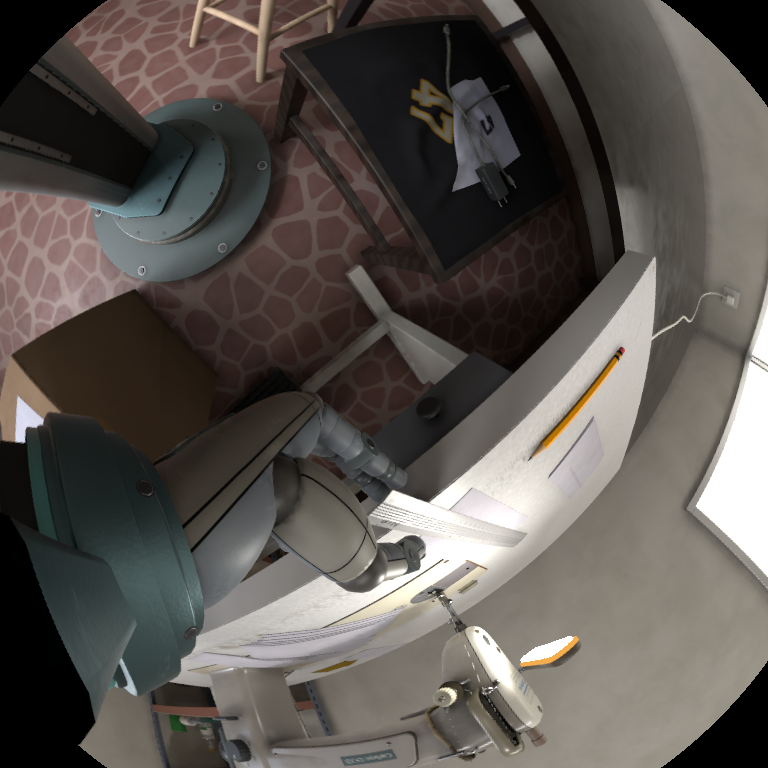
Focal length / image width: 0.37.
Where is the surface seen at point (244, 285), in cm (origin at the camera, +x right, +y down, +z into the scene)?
(-39.8, -28.1, 71.6)

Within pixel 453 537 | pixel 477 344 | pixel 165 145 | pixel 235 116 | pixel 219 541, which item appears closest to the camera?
pixel 219 541

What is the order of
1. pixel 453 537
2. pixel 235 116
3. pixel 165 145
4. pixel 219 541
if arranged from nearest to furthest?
pixel 219 541
pixel 453 537
pixel 165 145
pixel 235 116

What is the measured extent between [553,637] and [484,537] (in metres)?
0.753

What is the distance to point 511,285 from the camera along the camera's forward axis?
3.581 feet

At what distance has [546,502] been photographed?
303mm

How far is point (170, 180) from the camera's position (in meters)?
0.392

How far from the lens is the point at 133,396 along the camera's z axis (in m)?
0.383

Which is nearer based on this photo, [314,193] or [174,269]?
[174,269]

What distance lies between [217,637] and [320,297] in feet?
2.746

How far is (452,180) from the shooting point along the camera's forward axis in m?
0.395

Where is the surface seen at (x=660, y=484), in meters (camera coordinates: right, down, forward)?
(0.919, 0.334, 0.586)

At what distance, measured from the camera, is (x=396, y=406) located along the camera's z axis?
3.712 ft

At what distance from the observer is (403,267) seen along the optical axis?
0.611m

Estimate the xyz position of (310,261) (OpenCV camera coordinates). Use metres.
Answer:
(-0.215, -0.358, 0.763)

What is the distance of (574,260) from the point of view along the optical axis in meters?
1.188

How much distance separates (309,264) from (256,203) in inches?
9.56

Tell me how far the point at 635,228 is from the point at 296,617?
592mm

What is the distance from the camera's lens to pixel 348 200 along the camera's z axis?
0.579 metres

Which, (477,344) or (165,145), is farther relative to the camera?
(477,344)

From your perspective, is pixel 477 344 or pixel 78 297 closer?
pixel 78 297

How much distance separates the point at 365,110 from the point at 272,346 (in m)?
0.693

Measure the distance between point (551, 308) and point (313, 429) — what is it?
1.512 m
